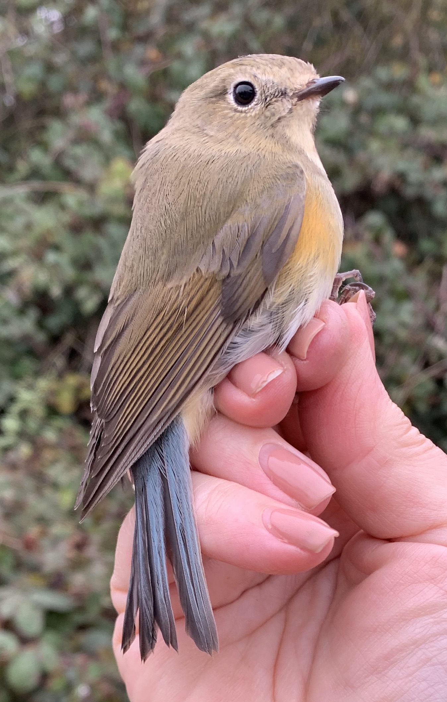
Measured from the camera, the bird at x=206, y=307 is 0.14 m away.
